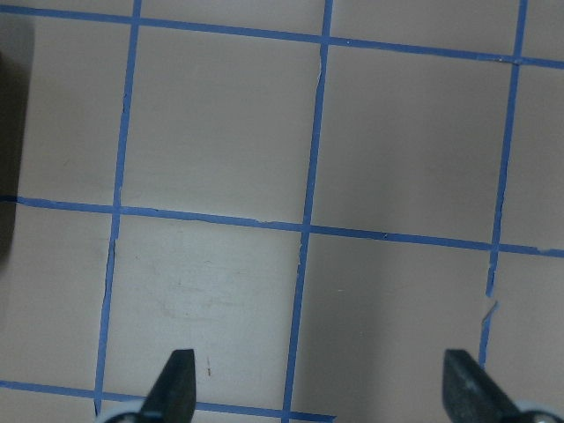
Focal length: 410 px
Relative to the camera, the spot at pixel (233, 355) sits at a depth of 52.1 centimeters.
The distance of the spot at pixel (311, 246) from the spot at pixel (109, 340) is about 28.3 centimeters.
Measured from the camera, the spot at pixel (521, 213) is 51.9 centimeters away.
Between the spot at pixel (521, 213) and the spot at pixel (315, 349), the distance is 31.4 centimeters.
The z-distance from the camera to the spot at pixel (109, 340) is 52.0 centimeters.
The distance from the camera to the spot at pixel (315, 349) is 52.1 centimeters.
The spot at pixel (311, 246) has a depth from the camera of 51.9 centimeters.
